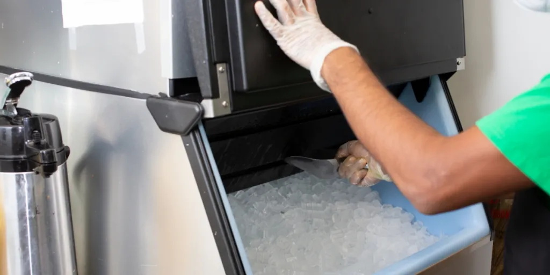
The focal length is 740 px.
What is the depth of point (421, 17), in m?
1.422
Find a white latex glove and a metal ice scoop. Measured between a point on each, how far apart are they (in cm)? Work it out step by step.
White latex glove: at (359, 165), depth: about 156.6 cm
Metal ice scoop: at (317, 166), depth: about 161.0 cm
Difference in the image plane: about 8.6 cm
Depth difference = 161.0 - 156.6 = 4.4 cm
Distance = sqrt(difference in the image plane^2 + depth difference^2) = sqrt(8.6^2 + 4.4^2) = 9.7 cm
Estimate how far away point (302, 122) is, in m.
1.571
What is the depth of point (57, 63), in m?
1.349
